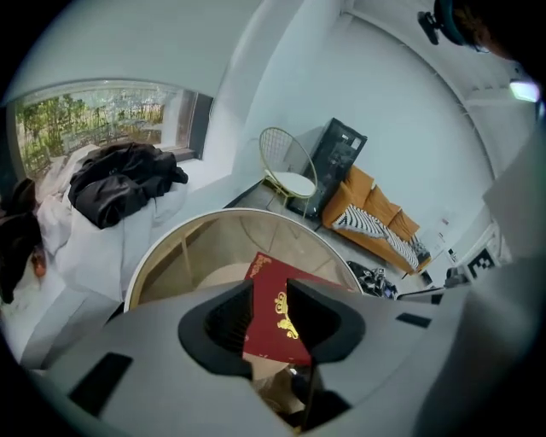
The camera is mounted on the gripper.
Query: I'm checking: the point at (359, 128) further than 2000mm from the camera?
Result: No
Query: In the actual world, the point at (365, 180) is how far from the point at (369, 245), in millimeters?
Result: Approximately 733mm
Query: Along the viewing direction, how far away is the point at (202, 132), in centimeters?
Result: Approximately 64.4cm
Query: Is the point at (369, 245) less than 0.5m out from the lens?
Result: No
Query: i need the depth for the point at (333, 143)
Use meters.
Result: Approximately 1.006m
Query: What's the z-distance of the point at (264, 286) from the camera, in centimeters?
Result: Approximately 21.2cm
